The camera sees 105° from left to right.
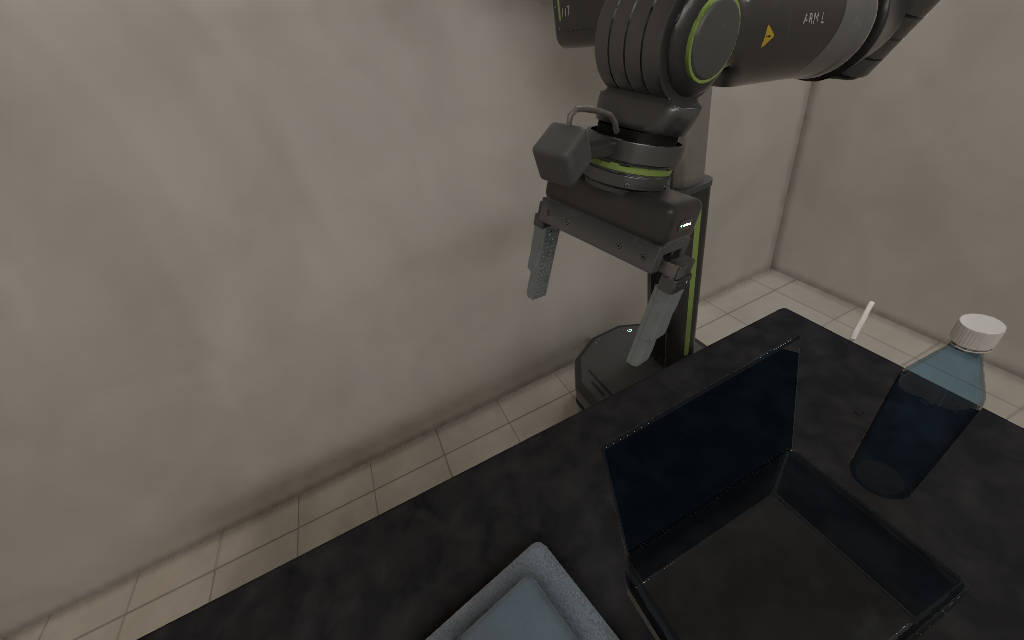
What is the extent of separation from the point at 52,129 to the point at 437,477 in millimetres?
1428

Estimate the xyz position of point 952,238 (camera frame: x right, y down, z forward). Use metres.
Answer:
(1.576, -0.292, 1.410)

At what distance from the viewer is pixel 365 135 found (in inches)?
42.48

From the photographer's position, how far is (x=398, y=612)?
1.777 feet

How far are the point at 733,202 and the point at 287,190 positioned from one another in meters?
1.771

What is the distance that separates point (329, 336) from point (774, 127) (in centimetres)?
195.2

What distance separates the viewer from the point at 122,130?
0.886m

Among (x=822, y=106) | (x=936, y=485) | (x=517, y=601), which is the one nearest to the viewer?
(x=517, y=601)

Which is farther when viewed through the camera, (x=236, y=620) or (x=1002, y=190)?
(x=1002, y=190)

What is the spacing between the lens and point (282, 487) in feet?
5.143

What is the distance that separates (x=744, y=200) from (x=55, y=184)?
229.7 cm

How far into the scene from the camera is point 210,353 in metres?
1.202

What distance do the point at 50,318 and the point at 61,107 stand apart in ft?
1.726

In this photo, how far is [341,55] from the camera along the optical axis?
97.4cm

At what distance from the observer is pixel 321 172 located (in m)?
1.081

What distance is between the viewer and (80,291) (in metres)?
1.000

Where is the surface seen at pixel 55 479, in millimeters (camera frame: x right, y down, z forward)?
(-1395, 487, 1205)

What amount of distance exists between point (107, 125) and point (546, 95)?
109.2cm

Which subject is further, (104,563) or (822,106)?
(822,106)

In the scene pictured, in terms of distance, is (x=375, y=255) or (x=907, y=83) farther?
(x=907, y=83)

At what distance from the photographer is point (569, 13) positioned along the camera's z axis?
0.810 metres

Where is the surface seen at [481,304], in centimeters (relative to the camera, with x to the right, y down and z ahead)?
(-11.7, -5.9, 151.1)

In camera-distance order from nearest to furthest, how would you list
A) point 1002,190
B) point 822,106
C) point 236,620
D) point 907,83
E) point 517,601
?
point 517,601
point 236,620
point 1002,190
point 907,83
point 822,106
